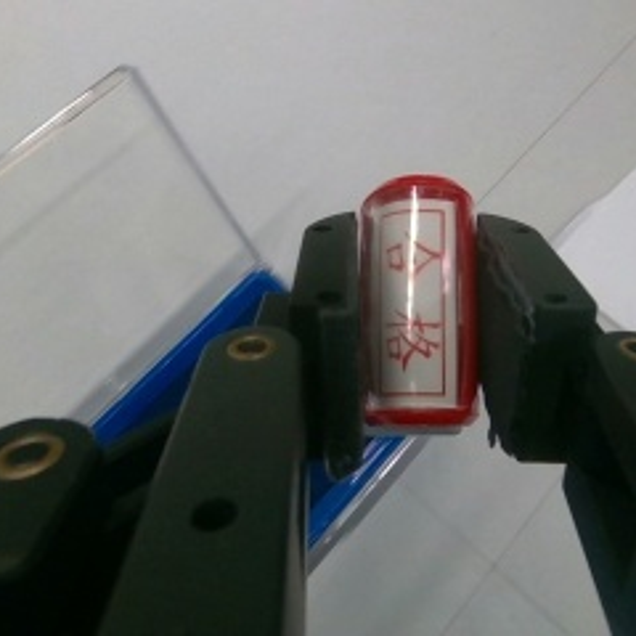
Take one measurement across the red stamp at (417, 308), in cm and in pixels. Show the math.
Physical size: about 4.7 cm
Endpoints: (414, 176), (421, 430)
Apparent size = sqrt((421 - 414)^2 + (430 - 176)^2) = 254 px
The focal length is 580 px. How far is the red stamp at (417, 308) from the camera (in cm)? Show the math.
Distance = focal length * physical size / apparent size = 580 * 4.7 / 254 = 10.7 cm
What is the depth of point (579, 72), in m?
0.269
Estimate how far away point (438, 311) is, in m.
0.105
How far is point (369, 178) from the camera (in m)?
0.249
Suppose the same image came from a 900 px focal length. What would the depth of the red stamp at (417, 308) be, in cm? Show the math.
Distance = focal length * physical size / apparent size = 900 * 4.7 / 254 = 16.7 cm
